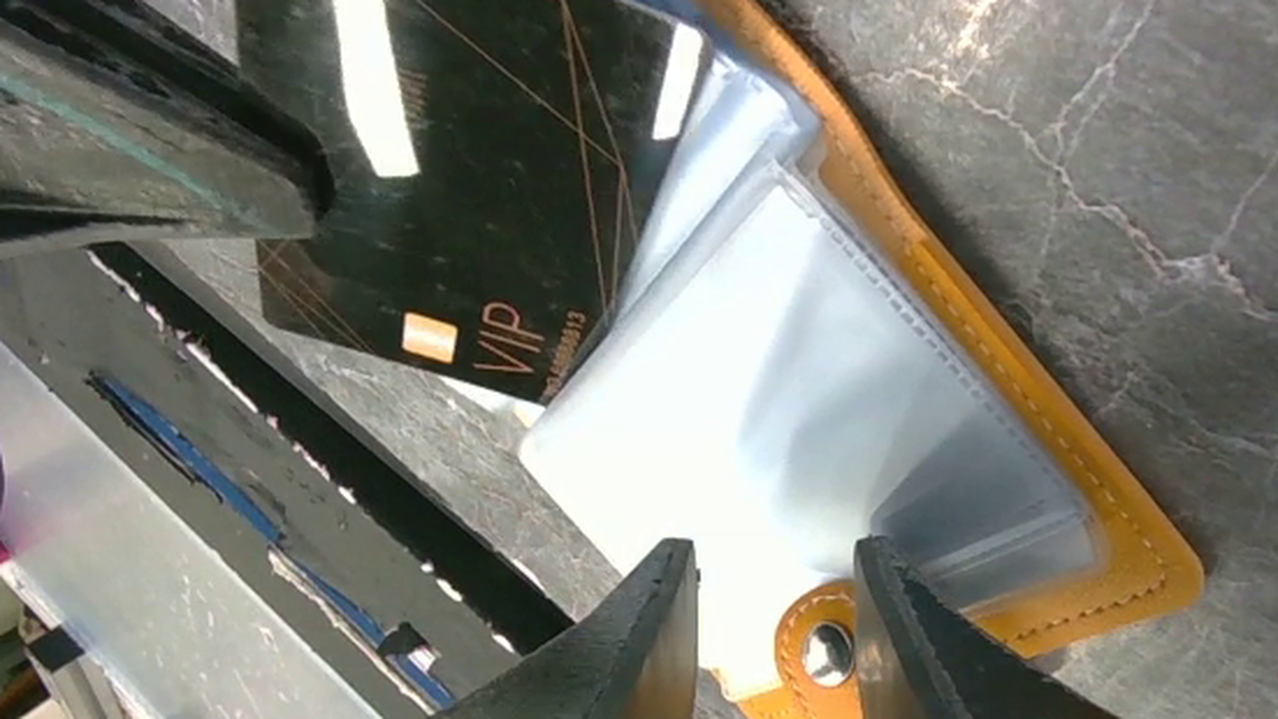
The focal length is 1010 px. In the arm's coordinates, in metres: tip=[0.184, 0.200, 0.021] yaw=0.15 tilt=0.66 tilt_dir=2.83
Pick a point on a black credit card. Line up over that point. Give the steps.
Black credit card: at (485, 84)
Going straight down, the gripper lands at: (804, 532)
Error right in the picture ≈ -0.041 m
Error up in the picture ≈ 0.064 m
Picture right, in the arm's axes = (cos(yaw), sin(yaw)) = (cos(0.15), sin(0.15)) = (0.989, 0.149)
Picture up, in the arm's axes = (-sin(yaw), cos(yaw)) = (-0.149, 0.989)
Move = error right · picture right + error up · picture up = -0.041 · (0.989, 0.149) + 0.064 · (-0.149, 0.989) = (-0.050, 0.057) m
Goal = tip + move = (0.184, 0.200) + (-0.050, 0.057) = (0.134, 0.257) m
Distance to move = √((-0.050)² + 0.057²) = 0.076 m
Already lined up (within 0.02 m)? 0.076 ≥ 0.02, so no
